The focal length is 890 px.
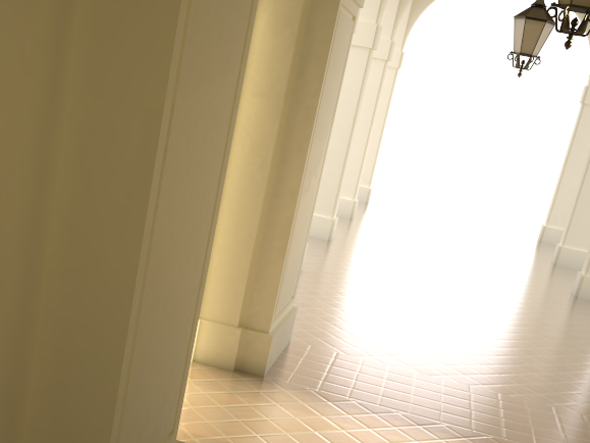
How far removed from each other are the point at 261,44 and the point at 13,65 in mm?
4953

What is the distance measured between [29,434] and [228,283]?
14.4ft

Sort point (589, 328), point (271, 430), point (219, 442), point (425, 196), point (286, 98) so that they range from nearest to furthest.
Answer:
point (219, 442) < point (271, 430) < point (286, 98) < point (589, 328) < point (425, 196)

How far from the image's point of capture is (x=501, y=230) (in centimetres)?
2538

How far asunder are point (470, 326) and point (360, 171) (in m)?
8.93

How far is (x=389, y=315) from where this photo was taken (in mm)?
12395

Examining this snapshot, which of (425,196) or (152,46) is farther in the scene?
(425,196)

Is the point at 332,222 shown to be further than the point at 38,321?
Yes

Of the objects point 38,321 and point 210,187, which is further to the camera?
point 210,187

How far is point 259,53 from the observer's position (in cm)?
830

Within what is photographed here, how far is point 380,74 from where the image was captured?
20956 mm

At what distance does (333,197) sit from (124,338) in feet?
44.5

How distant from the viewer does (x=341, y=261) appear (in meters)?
15.7

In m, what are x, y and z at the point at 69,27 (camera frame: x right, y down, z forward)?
(-0.96, -0.82, 3.92)

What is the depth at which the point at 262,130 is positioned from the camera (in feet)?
27.4

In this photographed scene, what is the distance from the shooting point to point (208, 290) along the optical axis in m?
8.62

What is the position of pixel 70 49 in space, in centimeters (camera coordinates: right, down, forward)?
(-98, -74, 397)

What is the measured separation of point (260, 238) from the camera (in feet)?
28.1

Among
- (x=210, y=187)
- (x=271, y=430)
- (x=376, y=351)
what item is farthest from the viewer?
(x=376, y=351)

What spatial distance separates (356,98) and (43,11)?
13877 mm

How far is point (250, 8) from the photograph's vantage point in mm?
5096

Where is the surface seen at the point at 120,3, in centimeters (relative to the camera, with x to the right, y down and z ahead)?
(-75, -91, 394)

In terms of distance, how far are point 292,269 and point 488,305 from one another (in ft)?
20.1
